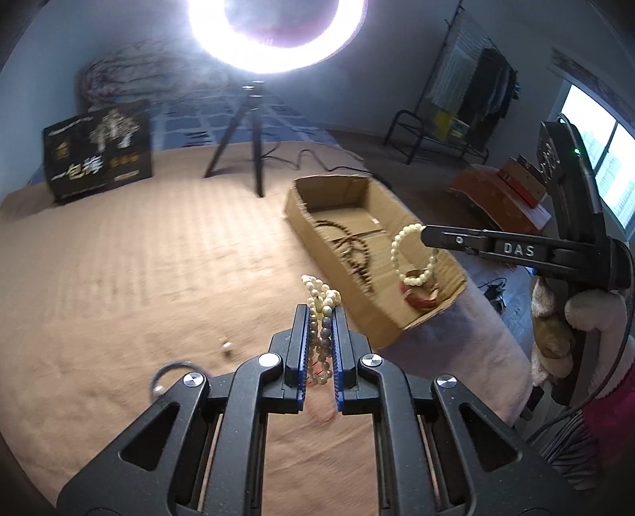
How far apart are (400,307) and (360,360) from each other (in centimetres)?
25.5

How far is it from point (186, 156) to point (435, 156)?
2.461 meters

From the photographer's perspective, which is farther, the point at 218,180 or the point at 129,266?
the point at 218,180

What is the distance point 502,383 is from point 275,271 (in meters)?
0.396

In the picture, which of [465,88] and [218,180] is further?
[465,88]

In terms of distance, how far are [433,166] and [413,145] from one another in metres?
0.384

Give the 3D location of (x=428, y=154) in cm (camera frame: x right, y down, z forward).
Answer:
(112.2, -97.0, 216.6)

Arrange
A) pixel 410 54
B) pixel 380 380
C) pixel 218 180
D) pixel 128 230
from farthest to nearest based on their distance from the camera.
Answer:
1. pixel 410 54
2. pixel 218 180
3. pixel 128 230
4. pixel 380 380

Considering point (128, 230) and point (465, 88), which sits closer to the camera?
point (128, 230)

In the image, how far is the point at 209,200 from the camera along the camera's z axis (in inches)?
14.68

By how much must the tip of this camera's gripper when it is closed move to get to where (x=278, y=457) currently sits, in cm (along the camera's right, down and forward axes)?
(-3.6, 15.2, 2.9)

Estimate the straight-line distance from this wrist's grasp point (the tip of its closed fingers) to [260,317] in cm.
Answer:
14.8

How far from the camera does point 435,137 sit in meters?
1.854

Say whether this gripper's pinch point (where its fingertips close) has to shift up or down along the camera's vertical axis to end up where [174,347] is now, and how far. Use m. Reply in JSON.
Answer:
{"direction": "down", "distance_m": 0.063}

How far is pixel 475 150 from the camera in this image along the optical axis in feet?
7.392

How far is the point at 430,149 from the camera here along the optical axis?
90.04 inches

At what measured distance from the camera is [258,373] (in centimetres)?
7.0

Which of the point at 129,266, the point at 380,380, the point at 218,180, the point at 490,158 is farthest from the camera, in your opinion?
the point at 490,158

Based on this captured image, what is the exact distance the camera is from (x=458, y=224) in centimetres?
128.7

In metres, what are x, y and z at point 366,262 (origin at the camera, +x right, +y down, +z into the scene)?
(0.071, 0.017, 0.349)

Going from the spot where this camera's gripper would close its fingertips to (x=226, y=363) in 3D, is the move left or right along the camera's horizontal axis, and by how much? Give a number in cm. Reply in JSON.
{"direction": "left", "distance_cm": 9.1}

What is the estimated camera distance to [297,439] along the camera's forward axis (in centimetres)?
17.6

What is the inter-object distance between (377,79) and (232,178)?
1841mm

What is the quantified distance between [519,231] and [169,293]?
67.35 inches

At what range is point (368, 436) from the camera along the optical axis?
0.190 metres

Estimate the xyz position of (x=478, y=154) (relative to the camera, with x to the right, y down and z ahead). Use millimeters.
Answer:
(1945, -1169, 2344)

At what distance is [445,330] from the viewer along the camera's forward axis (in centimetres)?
30.9
